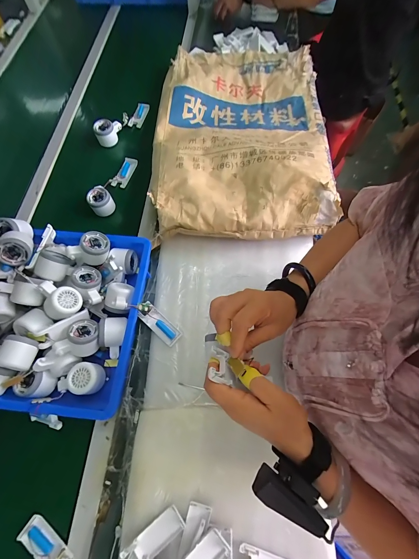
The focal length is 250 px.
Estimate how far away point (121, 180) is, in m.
0.682
